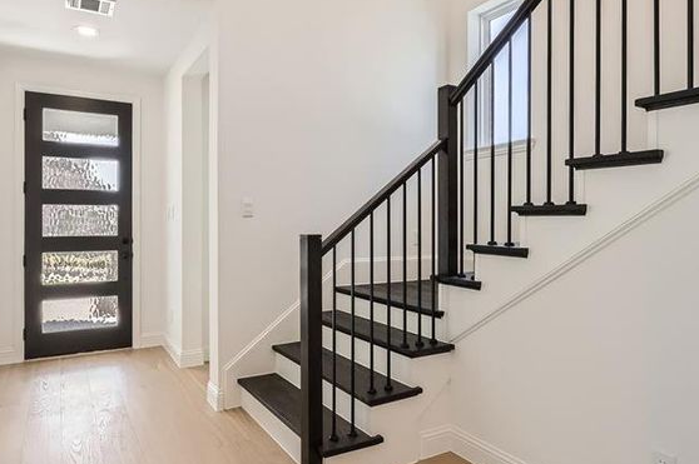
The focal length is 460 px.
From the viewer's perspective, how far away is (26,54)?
11.8ft

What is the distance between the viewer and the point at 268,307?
3078mm

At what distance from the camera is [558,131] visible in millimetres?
3152

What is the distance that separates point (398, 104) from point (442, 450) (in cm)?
244

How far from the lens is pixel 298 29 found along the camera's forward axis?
3.15 meters

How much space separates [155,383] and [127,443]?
3.08 feet

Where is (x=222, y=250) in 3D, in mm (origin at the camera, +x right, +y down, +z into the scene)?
(-832, 118, 2886)

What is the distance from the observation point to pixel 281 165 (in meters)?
3.10

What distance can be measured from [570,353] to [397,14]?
278 cm

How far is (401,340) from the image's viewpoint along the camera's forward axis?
2.49m

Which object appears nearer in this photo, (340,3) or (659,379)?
(659,379)

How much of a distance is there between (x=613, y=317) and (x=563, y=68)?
1.92 m

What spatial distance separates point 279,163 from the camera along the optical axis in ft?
10.2

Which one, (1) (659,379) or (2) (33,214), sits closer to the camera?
(1) (659,379)

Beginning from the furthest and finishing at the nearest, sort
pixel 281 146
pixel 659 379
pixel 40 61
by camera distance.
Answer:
pixel 40 61 > pixel 281 146 > pixel 659 379

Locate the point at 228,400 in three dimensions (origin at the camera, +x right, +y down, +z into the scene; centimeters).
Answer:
(-80, 109, 292)

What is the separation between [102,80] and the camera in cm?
399

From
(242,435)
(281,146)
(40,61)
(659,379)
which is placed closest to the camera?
(659,379)

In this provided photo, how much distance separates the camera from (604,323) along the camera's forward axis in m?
1.89

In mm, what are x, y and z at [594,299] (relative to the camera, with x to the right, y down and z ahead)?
(944, 263, 1922)

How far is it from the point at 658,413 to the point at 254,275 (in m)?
2.16

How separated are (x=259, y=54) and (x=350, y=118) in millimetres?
793
